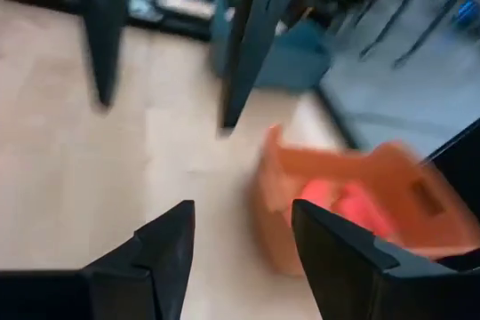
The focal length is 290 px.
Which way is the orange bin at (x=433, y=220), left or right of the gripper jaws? Looks like right.
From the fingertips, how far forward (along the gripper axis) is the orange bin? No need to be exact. The orange bin is 0.17 metres ahead.
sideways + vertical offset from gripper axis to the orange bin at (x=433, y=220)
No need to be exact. Go 0.22 metres to the right and 0.11 metres down.
